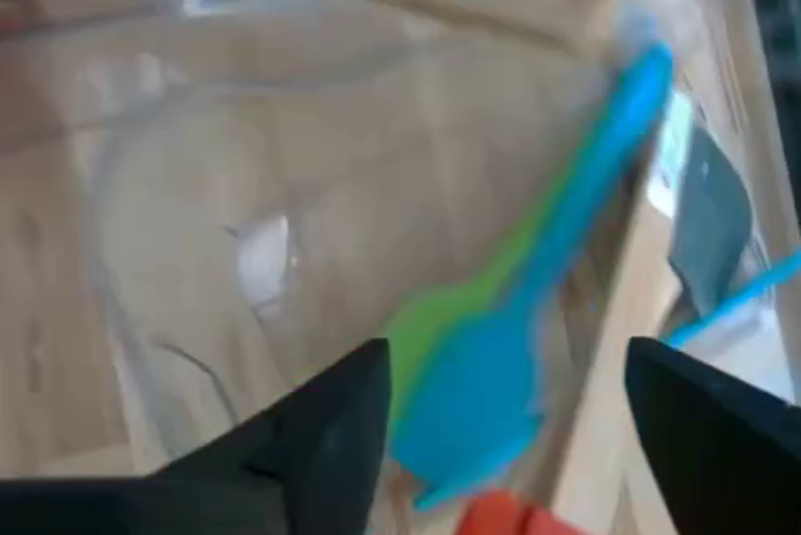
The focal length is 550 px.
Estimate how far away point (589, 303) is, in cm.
25.2
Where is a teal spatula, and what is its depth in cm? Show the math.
Pixel: (467, 425)
Endpoints: (430, 505), (643, 53)
Size in the image = √((643 − 430)² + (505 − 53)²) = 500 px
True size ≈ 22.1 cm
Distance from the camera = focal length × true size ÷ size in the image = 550 × 22.1 ÷ 500 = 24.3 cm
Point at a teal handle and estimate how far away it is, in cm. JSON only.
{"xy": [627, 119], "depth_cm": 23.5}
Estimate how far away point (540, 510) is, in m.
0.136
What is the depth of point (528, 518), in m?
0.134
